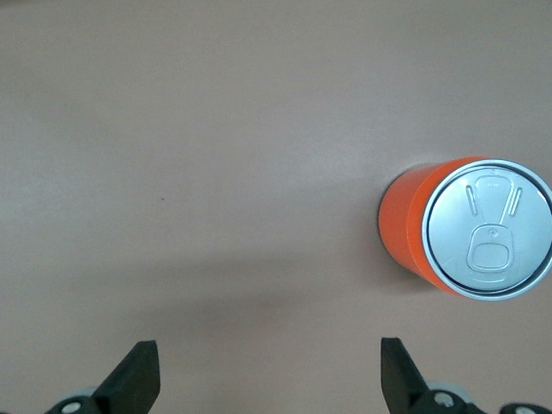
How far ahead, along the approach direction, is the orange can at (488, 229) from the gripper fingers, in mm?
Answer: 273 mm in the pointing direction.
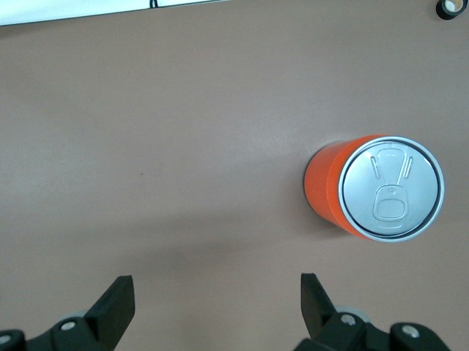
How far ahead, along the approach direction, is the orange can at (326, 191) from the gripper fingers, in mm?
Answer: 318 mm in the pointing direction.
